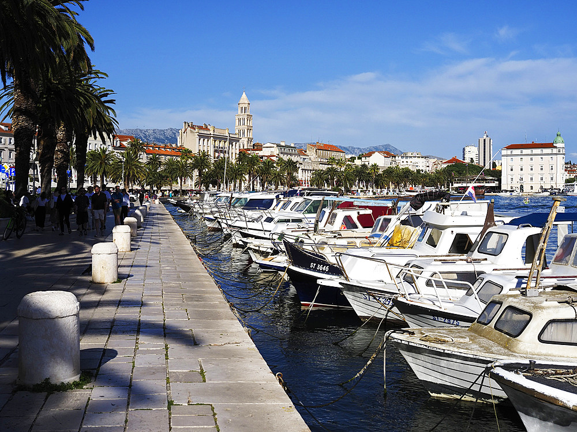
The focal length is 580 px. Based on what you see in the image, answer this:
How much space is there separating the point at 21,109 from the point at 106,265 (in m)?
20.3

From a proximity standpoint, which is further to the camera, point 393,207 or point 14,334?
point 393,207

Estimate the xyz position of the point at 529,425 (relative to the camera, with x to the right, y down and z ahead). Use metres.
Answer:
(2.92, 2.54, 7.00)

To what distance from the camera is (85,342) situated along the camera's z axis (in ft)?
28.2

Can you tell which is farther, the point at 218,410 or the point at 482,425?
the point at 482,425

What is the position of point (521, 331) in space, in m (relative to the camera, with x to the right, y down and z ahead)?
(3.39, 1.68, 8.39)

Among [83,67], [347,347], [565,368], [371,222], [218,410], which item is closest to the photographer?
[218,410]

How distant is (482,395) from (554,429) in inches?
107

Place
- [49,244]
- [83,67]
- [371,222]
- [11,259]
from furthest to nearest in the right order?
[83,67], [371,222], [49,244], [11,259]

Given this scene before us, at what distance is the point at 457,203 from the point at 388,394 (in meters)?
10.9

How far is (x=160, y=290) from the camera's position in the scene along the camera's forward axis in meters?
13.5

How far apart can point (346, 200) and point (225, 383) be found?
23.9 m

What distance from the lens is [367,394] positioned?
1045 cm

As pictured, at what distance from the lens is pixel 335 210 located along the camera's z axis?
88.0 feet

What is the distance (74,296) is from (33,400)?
1194 millimetres

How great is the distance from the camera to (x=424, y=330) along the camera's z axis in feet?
32.0

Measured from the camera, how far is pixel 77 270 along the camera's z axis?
51.9ft

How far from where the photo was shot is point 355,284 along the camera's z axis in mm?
14727

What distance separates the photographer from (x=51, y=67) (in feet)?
91.0

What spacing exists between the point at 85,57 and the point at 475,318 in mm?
30970

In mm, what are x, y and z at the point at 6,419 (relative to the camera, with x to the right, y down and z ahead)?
(-2722, 1970, 5574)

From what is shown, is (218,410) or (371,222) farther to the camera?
(371,222)

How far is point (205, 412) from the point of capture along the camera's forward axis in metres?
6.00
